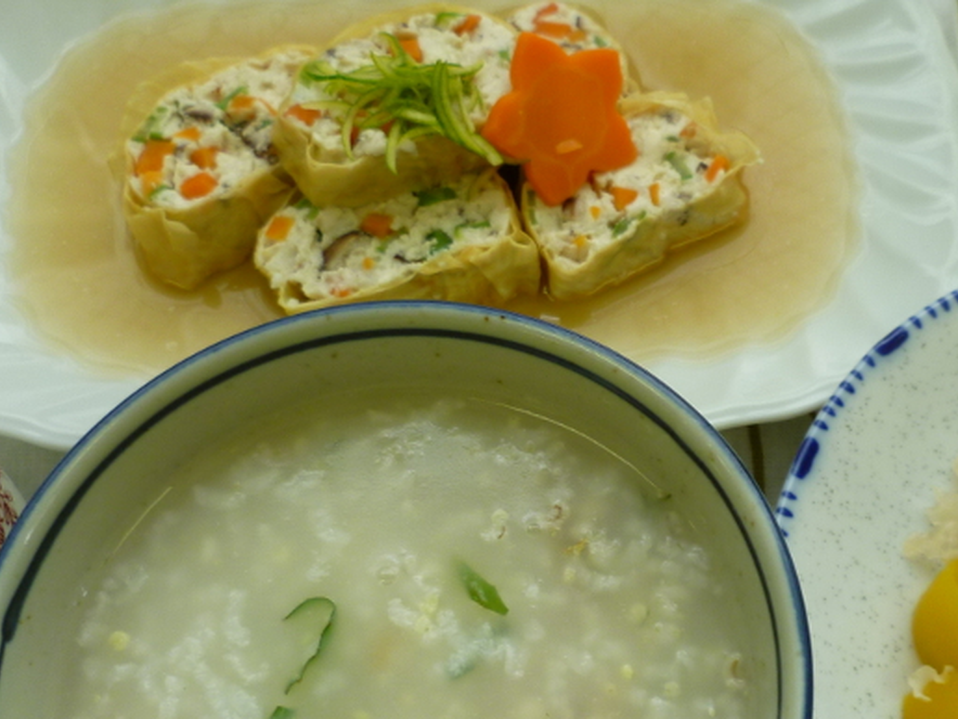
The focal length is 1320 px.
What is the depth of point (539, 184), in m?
0.280
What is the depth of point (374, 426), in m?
0.191
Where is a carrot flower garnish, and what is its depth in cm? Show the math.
Location: (561, 117)
Edge pixels: (548, 39), (572, 194)
Size in pixels = √((572 − 548)² + (194 − 39)²) = 157 px
Real size ≈ 3.2 cm
Depth = focal length × real size / size in pixels = 1320 × 3.2 / 157 = 26.9 cm
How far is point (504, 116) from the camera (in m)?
0.272
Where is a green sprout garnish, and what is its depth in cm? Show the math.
Location: (401, 101)
Edge pixels: (299, 80), (502, 156)
Size in pixels = √((502 − 299)² + (156 − 80)²) = 217 px
Real size ≈ 4.5 cm
Depth = focal length × real size / size in pixels = 1320 × 4.5 / 217 = 27.4 cm
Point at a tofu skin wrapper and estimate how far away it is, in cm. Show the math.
Location: (422, 277)
Edge pixels: (255, 259), (533, 244)
Size in pixels = √((533 − 255)² + (259 − 244)²) = 278 px
Real size ≈ 5.8 cm
Depth = focal length × real size / size in pixels = 1320 × 5.8 / 278 = 27.5 cm
